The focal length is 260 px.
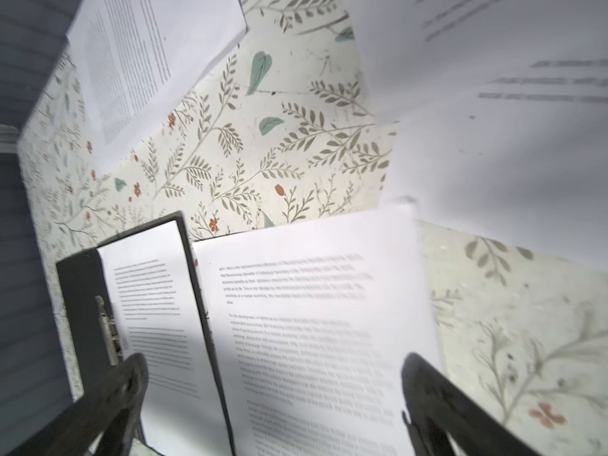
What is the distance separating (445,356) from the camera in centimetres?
16.1

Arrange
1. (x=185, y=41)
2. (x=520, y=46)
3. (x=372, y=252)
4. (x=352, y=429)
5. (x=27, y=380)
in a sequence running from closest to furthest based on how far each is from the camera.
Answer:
(x=520, y=46) < (x=372, y=252) < (x=352, y=429) < (x=185, y=41) < (x=27, y=380)

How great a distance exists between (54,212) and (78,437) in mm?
620

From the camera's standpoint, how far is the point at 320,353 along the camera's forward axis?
0.204 metres

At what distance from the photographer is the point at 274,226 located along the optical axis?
0.207 metres

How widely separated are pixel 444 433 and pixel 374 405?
0.116 m

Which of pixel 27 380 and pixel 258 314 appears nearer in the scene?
pixel 258 314

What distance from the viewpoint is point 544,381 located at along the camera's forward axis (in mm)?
142

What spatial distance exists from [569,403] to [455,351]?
0.046m

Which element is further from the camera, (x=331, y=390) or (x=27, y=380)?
(x=27, y=380)

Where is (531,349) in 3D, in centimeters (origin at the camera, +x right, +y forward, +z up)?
(11.2, 14.2, -5.6)

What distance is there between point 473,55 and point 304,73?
0.096 metres

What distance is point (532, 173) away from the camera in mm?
131

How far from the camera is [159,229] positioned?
279 millimetres

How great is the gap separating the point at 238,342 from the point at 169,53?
0.278 meters

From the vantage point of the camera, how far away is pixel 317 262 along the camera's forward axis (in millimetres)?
193

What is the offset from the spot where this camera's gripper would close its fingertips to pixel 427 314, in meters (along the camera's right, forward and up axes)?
(0.084, 0.068, 0.000)

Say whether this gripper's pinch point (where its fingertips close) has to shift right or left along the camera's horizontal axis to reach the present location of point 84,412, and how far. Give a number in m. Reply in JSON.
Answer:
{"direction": "left", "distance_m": 0.044}

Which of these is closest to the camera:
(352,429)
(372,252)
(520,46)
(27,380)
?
(520,46)

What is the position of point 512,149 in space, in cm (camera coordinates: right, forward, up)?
(9.8, 13.3, 3.5)

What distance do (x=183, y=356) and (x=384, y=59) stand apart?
33.8cm

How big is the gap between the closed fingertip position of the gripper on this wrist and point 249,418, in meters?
0.214

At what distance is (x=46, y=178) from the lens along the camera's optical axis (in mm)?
462

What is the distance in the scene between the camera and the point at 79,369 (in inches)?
20.06

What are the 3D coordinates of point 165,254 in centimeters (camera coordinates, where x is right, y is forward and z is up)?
(-16.1, 28.0, -2.8)

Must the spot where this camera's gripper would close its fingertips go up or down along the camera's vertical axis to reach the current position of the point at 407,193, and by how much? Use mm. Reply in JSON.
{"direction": "up", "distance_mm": 68}

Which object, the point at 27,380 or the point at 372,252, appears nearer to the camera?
the point at 372,252
